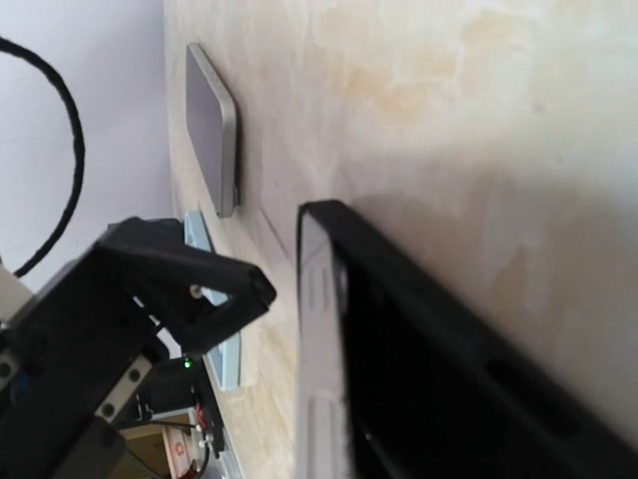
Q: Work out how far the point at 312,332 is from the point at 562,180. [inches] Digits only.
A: 2
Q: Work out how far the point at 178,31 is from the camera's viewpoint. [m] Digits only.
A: 0.44
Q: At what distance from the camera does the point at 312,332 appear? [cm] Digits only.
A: 9
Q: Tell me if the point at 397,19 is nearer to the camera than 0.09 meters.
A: No
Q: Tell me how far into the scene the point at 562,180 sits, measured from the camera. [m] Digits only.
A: 0.08
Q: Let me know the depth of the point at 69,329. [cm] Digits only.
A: 18
